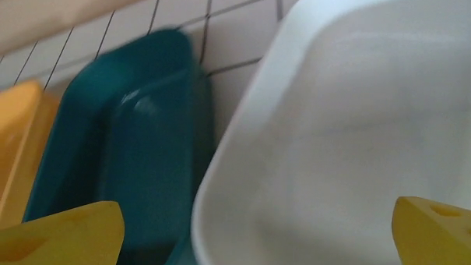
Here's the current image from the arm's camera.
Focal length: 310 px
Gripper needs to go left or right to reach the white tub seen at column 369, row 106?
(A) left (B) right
(B) right
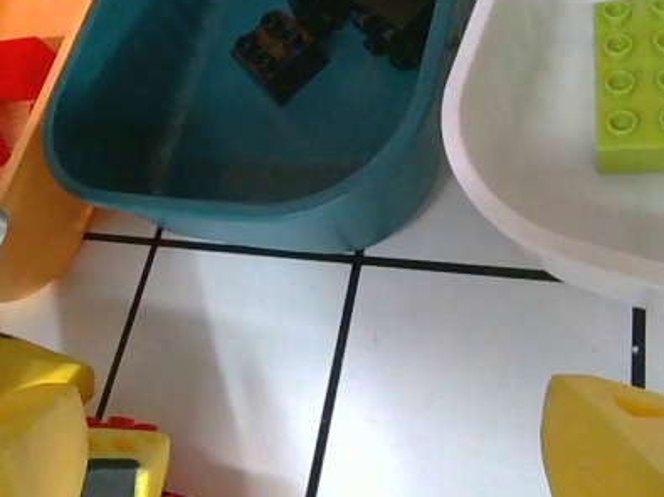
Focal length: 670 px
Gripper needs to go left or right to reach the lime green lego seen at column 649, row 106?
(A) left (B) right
(B) right
